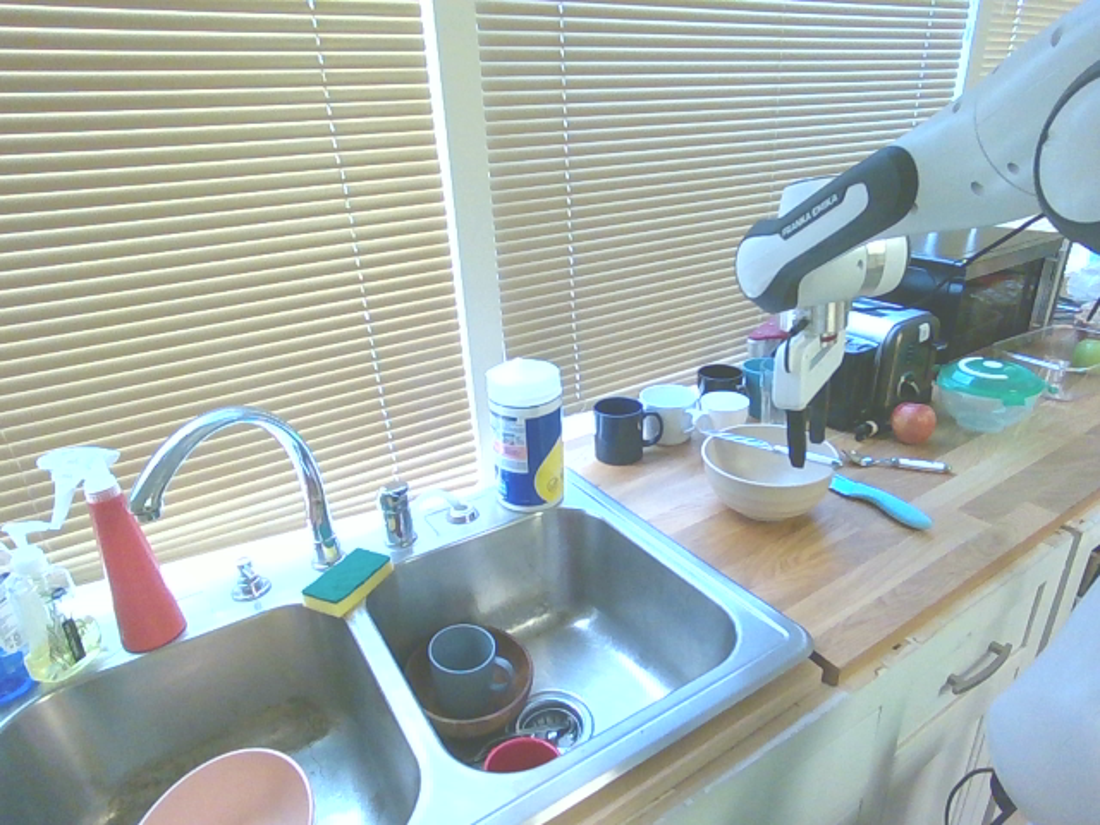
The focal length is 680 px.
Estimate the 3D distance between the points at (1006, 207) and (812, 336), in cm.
32.5
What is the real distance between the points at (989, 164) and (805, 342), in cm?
32.9
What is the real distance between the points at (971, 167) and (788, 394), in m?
0.34
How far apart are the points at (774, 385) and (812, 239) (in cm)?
22.3
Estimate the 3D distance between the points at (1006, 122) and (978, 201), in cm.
6.5
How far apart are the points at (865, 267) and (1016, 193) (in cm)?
21.3
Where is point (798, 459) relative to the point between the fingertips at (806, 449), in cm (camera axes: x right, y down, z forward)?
-2.6, 1.1, -4.0
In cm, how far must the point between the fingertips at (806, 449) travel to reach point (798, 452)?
5.3
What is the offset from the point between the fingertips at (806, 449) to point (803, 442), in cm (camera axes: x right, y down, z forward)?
-2.6, -1.2, -5.7
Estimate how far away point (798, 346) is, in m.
0.78
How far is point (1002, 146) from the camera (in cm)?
45.5
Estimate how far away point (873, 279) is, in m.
0.70
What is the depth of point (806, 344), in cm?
78.7
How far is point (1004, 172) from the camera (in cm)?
46.6
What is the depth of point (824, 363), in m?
0.85
